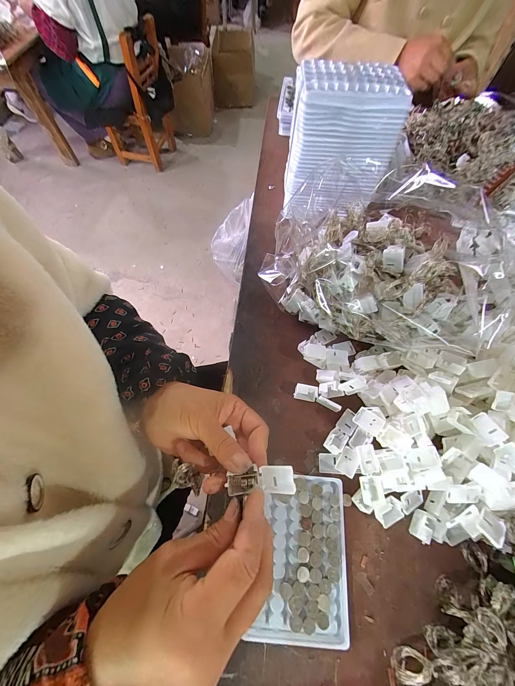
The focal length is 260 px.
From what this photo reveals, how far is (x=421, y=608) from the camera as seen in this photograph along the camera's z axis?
0.235 m

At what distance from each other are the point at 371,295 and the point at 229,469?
0.217 meters

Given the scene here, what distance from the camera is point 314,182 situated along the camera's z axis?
14.48 inches

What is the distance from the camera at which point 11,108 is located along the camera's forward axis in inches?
66.33

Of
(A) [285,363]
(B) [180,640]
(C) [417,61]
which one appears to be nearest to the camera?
(B) [180,640]

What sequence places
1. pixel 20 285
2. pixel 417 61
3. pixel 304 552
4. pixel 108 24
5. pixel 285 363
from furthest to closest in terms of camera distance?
pixel 108 24 → pixel 417 61 → pixel 285 363 → pixel 304 552 → pixel 20 285

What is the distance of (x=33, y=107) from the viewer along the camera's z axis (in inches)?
51.79

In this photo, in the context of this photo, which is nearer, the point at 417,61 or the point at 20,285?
the point at 20,285

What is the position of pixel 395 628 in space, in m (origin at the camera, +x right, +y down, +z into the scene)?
(0.123, 0.256, 0.228)

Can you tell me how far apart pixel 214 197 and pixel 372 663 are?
1710mm

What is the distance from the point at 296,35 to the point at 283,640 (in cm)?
106.3

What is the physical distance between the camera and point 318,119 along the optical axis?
305 mm

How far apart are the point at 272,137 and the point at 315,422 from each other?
22.00 inches

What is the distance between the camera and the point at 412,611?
0.234 m

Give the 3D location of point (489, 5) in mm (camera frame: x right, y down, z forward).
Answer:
(502, -731, 552)

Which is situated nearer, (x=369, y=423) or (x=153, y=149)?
(x=369, y=423)

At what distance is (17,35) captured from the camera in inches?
44.41

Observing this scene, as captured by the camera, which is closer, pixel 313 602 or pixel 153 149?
pixel 313 602

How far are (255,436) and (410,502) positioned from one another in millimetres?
183

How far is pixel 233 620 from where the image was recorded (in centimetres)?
14.4

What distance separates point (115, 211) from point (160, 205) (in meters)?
0.249

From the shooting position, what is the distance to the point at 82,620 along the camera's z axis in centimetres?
15.6

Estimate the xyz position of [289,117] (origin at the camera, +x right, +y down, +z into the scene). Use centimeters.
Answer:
(6.2, -43.7, 49.4)
